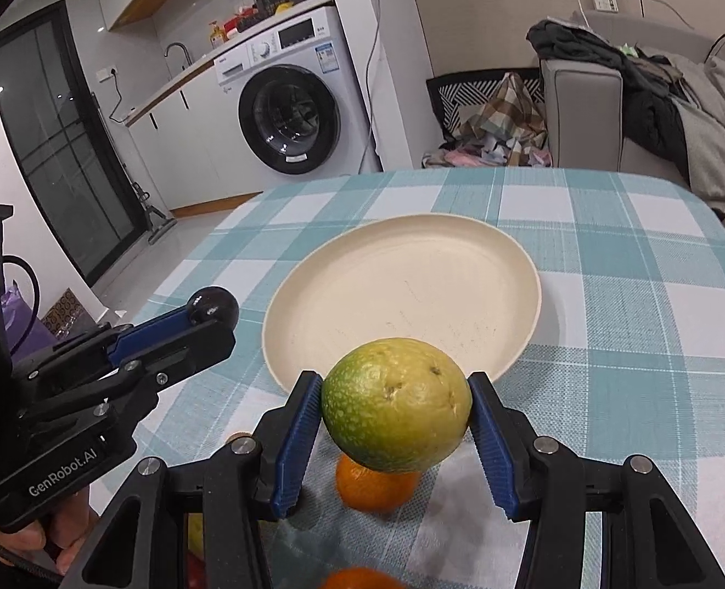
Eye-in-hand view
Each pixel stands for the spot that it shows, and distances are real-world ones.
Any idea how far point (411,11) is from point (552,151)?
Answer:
about 99.7cm
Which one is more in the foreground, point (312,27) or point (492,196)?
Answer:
point (492,196)
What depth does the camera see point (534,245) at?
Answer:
about 27.3cm
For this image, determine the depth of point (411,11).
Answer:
about 114.2cm
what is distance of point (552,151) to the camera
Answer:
about 85.9cm
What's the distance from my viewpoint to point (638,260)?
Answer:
about 21.8cm
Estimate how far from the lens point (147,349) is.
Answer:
about 10.2cm
